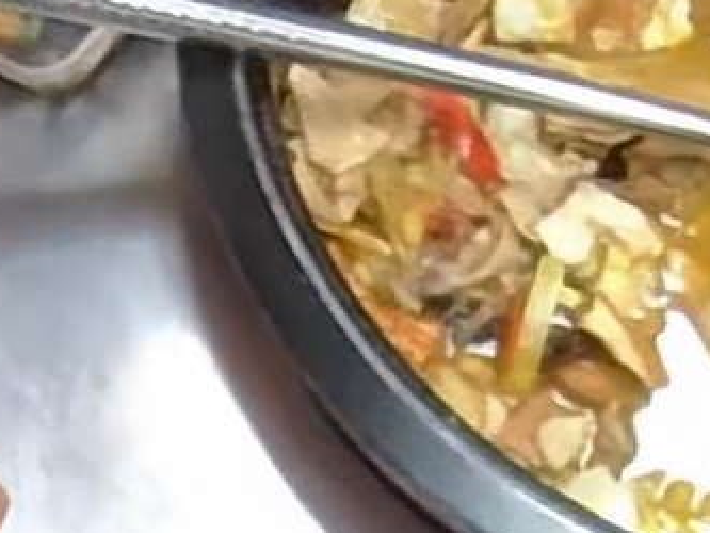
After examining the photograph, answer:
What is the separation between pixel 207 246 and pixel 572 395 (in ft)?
0.522

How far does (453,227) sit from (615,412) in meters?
0.104

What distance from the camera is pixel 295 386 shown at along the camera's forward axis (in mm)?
566

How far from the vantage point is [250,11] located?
548 millimetres

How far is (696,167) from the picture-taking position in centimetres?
63.5

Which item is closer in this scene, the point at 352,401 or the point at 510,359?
the point at 352,401

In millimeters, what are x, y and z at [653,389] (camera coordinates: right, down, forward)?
(121, 50, 598)

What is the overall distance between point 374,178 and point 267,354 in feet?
0.328

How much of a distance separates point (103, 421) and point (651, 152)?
0.841ft

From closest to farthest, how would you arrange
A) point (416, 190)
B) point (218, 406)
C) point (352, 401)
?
point (352, 401) < point (218, 406) < point (416, 190)

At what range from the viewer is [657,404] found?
0.595m

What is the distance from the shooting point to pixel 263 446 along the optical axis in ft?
1.848

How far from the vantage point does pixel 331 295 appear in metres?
0.517

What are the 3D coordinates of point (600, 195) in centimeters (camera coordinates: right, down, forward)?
(10.5, -3.0, 62.9)

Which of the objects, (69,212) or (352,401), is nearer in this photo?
(352,401)

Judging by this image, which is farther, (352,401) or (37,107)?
(37,107)

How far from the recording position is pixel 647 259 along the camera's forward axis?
24.52 inches

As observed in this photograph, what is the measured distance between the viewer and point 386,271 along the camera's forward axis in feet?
2.041

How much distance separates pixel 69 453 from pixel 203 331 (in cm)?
6.8

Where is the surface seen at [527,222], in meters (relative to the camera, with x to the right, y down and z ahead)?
(0.073, -0.018, 0.623)

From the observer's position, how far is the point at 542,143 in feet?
2.100

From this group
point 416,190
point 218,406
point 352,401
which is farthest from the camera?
point 416,190

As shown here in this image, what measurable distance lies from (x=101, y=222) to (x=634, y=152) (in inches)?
8.93
